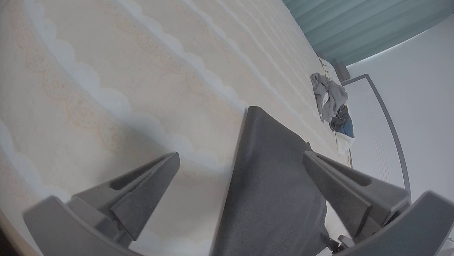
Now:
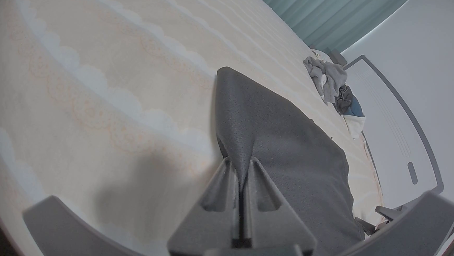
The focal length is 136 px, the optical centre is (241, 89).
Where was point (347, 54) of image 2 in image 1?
[352, 69]
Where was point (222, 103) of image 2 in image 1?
[250, 140]
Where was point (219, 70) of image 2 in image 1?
[249, 108]
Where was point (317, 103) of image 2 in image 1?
[315, 123]
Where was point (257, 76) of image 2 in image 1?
[273, 103]
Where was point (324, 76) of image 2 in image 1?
[327, 95]
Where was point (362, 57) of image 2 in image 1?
[365, 76]
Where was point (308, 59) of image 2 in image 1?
[315, 75]
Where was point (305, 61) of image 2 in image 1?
[312, 76]
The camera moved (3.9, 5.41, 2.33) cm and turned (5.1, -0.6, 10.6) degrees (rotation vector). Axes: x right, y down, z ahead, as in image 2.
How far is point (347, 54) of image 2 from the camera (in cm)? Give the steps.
Same point in image 1: (352, 69)
Lens distortion: too large to triangulate
Estimated depth ≈ 140.7 cm
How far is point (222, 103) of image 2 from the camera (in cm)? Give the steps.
Same point in image 1: (250, 140)
Lens distortion: small
Without the rotation = (250, 140) rotated by (-5.1, 0.6, -10.6) degrees = (263, 152)
Disparity in y = 152 - 103 = 49 px
Pixels from centre = 152 - 89 = 63 px
Depth = (focal length · move down - pixels from centre · move ahead) / disparity = (136 · 5.41 - 63 · 2.33) / 49 = (735.76 - 146.79) / 49 = 588.97 / 49 = 12.0 cm
